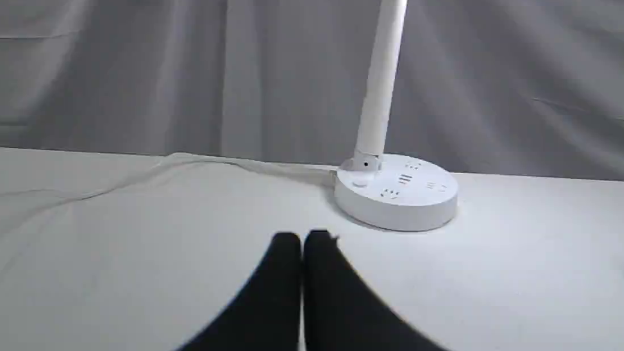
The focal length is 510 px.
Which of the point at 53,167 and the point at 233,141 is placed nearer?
the point at 53,167

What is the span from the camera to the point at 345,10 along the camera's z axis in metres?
1.30

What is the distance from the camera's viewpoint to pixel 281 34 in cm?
130.5

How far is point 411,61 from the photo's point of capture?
1.40m

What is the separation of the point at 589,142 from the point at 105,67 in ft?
4.58

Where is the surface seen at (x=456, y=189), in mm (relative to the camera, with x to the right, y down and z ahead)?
(167, 16, 601)

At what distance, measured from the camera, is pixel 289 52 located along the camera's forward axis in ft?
4.35

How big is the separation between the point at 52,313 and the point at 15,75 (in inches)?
51.40

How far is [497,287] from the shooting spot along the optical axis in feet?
1.61

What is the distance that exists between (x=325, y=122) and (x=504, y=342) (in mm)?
1026

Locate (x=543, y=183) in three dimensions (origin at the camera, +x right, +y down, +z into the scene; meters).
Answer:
(0.310, 0.010, 0.703)

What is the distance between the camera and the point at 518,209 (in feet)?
2.07

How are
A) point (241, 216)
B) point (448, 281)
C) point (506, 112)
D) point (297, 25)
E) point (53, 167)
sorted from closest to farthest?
point (448, 281) → point (241, 216) → point (53, 167) → point (297, 25) → point (506, 112)

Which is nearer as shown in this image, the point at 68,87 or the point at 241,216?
the point at 241,216

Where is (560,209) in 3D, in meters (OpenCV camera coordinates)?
(0.301, 0.040, 0.639)

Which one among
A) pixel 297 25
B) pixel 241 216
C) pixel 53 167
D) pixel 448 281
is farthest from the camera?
pixel 297 25

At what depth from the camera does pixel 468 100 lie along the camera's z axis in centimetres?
145.8

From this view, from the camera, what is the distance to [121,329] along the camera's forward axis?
410 mm

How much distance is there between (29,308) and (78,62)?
1172 mm

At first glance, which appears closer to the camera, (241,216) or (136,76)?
(241,216)

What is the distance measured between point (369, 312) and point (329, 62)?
130.6 centimetres

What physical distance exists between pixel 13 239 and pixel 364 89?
102.3cm

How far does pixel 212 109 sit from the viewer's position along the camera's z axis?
1400 mm
